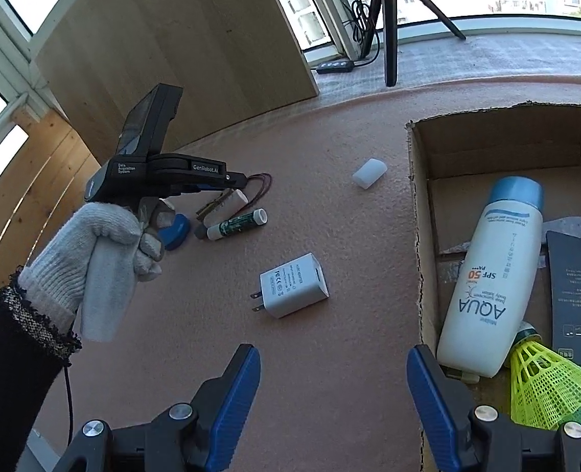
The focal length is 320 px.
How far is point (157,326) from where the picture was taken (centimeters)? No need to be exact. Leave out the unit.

32

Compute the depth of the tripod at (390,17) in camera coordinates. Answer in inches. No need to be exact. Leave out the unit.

13

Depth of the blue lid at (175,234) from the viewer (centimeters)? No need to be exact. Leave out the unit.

38

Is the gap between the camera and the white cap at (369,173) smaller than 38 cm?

yes

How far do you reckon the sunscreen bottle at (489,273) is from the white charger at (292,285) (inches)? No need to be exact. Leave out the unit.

5

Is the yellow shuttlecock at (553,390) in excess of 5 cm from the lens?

yes

